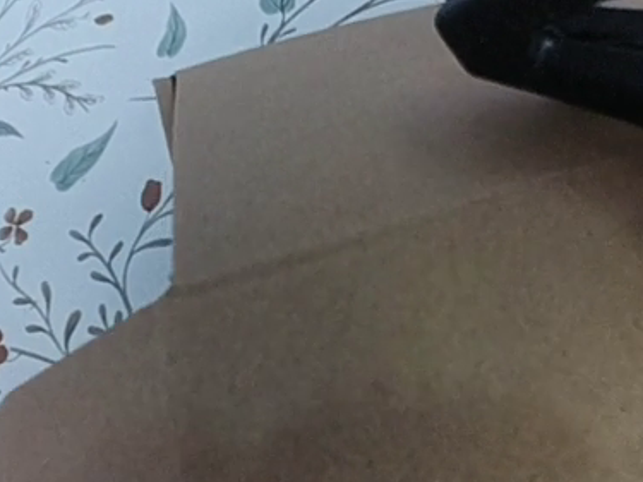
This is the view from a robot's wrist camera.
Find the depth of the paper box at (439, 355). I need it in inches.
Roughly 2.5 inches from the viewpoint.
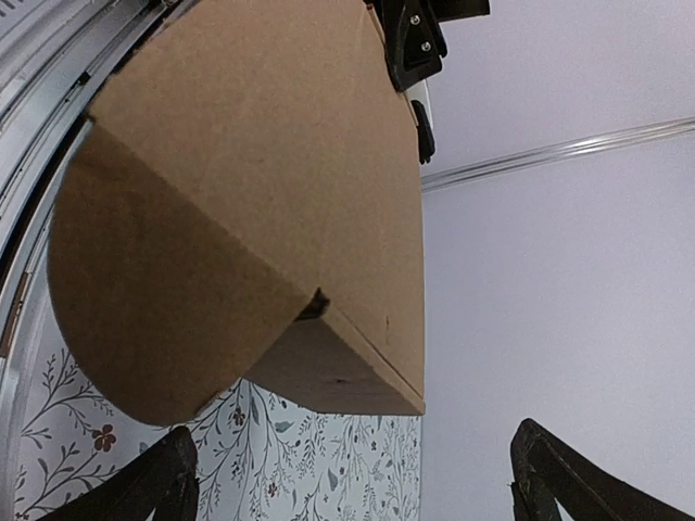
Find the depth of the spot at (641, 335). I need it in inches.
Roughly 22.4 inches from the viewpoint.
